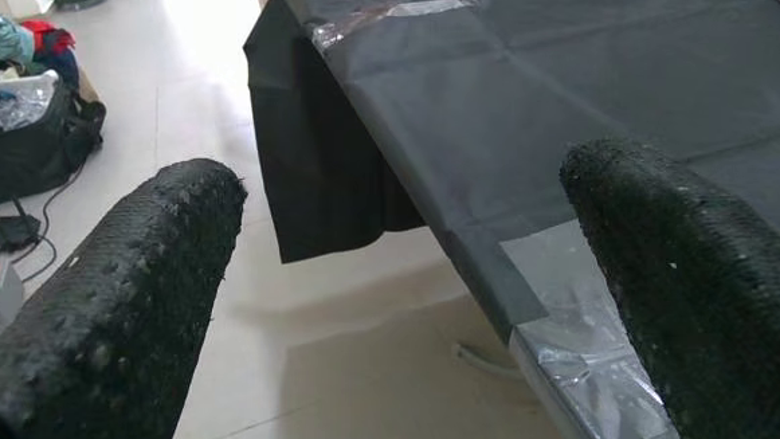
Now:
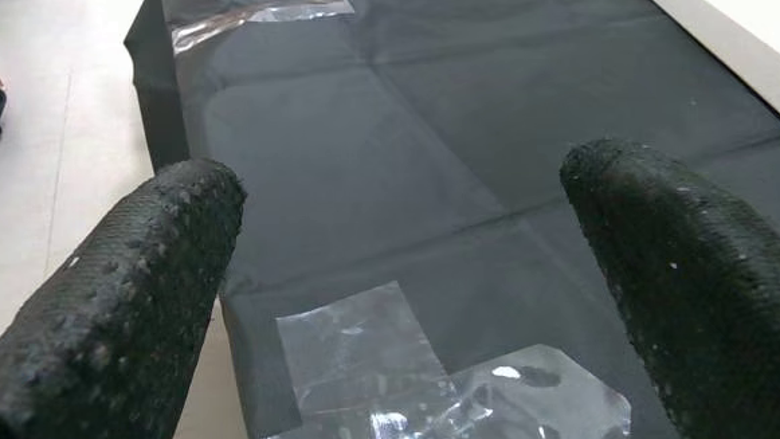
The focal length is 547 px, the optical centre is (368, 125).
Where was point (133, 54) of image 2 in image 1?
[249, 59]
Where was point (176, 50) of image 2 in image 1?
[324, 44]
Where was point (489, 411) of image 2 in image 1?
hidden
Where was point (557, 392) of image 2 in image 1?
hidden
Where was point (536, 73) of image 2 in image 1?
[671, 49]
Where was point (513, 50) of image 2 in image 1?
[641, 31]
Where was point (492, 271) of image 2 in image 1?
hidden
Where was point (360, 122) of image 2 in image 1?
[518, 97]
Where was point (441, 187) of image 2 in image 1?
hidden
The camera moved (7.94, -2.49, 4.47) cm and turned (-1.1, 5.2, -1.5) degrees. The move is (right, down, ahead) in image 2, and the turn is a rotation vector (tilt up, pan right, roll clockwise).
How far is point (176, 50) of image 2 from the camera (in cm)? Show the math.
Match in image 1: (324, 44)
Lens distortion: small
Without the rotation = (324, 44) rotated by (1.1, -5.2, 1.5) degrees = (276, 30)
Disparity in x = 276 − 176 = 100 px
Pixels from centre = 276 − 368 = -92 px
Depth = (focal length × move right − pixels from centre × move ahead) / disparity = (547 × 7.94 − (-92) × 4.47) / 100 = (4343.18 − (-411.24)) / 100 = 4754.42 / 100 = 47.5 cm
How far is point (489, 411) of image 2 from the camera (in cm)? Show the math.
Match in image 1: hidden, so can't triangulate
Depth ≈ 19.8 cm
